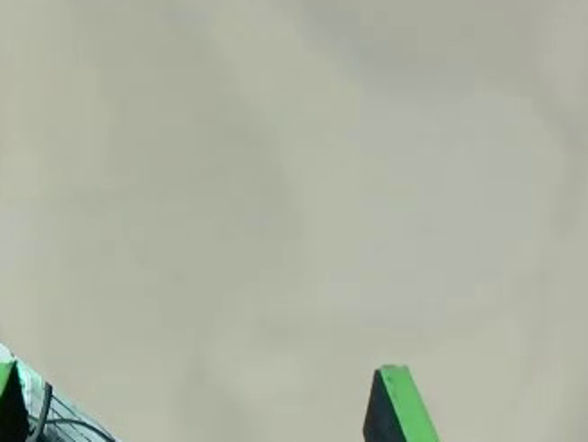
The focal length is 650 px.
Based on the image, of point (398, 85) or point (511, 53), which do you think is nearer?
point (511, 53)

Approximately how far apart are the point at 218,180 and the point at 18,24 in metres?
0.207

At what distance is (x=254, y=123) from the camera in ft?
1.045

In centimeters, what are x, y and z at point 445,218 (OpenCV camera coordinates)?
(6.5, -0.1, 27.3)

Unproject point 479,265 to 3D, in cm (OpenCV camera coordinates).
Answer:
(8.0, 1.9, 27.0)

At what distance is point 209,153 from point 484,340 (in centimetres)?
17.1

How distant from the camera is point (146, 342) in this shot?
16.95 inches

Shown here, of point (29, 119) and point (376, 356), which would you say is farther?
point (29, 119)

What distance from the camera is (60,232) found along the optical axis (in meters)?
0.457

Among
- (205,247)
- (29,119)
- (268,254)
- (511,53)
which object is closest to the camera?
(511,53)

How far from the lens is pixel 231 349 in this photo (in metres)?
0.379

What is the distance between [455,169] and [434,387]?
0.107 meters

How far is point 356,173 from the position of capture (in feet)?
0.959

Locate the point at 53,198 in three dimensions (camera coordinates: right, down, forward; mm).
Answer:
(-176, -16, 449)

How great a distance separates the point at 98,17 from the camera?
1.189ft

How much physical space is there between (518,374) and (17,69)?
1.267 ft

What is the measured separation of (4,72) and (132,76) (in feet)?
0.497

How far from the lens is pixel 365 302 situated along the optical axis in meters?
0.311

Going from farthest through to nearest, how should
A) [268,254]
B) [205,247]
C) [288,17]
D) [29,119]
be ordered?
[29,119] > [205,247] > [268,254] > [288,17]

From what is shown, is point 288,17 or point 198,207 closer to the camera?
point 288,17

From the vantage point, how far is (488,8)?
234 mm

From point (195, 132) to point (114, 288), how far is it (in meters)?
0.151

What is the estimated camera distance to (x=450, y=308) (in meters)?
0.284
